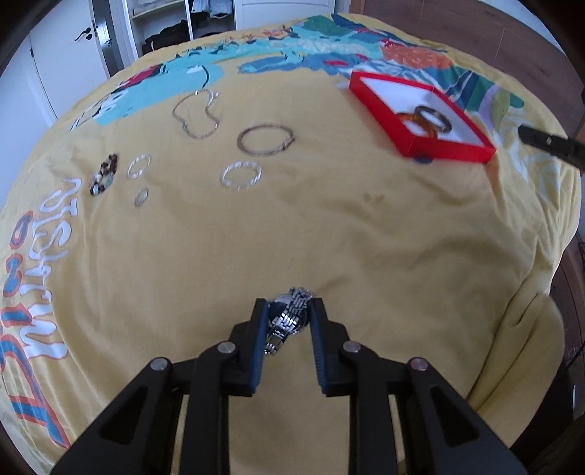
Prompt: The watch located at (290, 317) and the point at (161, 361): distance in cm?
Response: 6.4

Prompt: If you stretched a string from the point at (208, 343) straight to the point at (190, 209), how long would it be in cm?
Response: 11.9

Prompt: Based on this photo, what's the distance between the point at (178, 354) and the point at (385, 288) in cm?
Response: 15.5

Prompt: Give me the depth of the point at (178, 354). In cm, please.
Response: 12.5

